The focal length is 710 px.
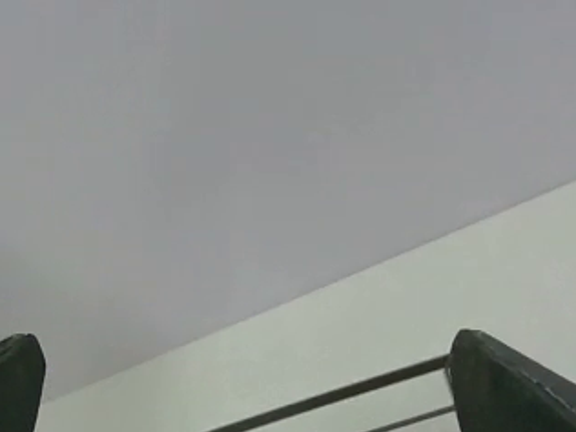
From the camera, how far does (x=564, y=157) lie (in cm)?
61.7

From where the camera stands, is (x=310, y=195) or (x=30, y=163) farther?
(x=310, y=195)

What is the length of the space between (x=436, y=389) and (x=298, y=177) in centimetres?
19.8

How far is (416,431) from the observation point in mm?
510

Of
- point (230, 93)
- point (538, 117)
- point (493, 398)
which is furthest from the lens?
point (538, 117)

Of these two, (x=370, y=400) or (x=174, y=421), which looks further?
(x=174, y=421)

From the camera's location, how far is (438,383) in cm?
53.3

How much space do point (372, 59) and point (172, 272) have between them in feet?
0.813

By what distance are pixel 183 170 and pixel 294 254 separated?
0.132 meters

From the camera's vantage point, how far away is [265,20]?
509 mm

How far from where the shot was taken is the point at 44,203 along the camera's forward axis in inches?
22.14

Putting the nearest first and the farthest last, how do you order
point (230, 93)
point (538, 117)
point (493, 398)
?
point (493, 398) < point (230, 93) < point (538, 117)

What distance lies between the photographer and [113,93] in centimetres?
52.0

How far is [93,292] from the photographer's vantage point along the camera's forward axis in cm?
62.3

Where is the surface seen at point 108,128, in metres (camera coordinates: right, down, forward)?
(-0.136, -0.066, 0.535)

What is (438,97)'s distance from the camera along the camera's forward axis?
22.26 inches

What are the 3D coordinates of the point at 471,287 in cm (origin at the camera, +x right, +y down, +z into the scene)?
(14.9, 5.9, 59.0)

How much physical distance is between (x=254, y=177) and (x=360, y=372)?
0.178 m

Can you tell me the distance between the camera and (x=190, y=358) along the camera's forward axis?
0.661m

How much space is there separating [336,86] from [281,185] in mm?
94

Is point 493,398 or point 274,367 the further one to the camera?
point 274,367

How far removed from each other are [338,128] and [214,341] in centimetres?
23.6

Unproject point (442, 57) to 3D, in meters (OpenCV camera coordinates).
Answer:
(0.114, -0.118, 0.547)
